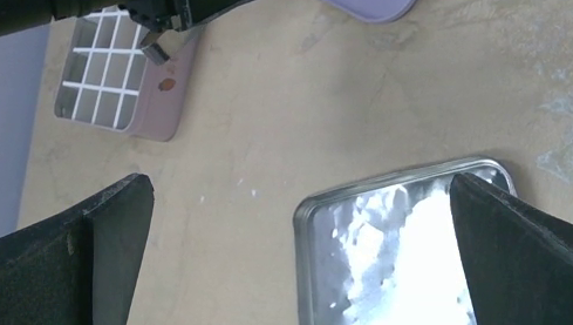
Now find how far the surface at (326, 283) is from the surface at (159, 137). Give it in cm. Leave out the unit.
26.5
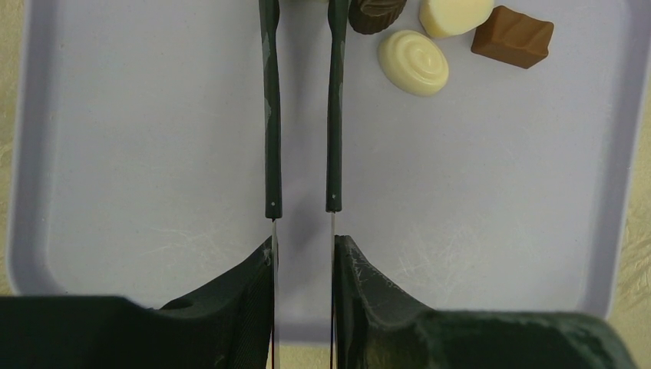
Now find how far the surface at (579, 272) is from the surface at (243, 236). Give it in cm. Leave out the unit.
19.5
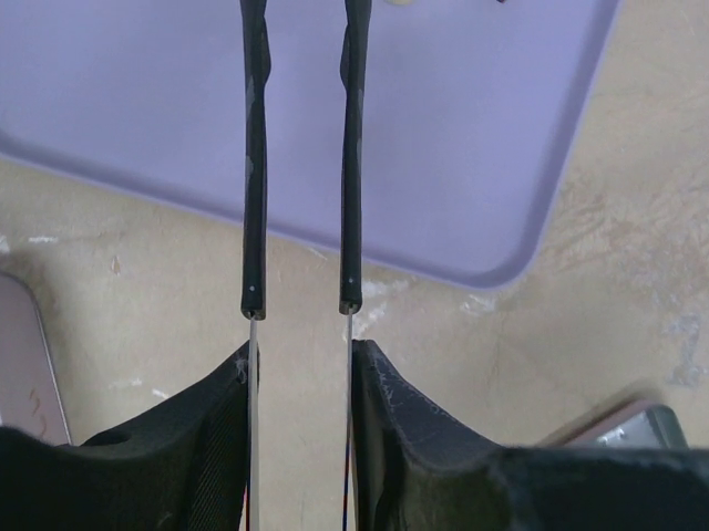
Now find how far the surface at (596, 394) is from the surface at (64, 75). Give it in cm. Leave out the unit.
36.6
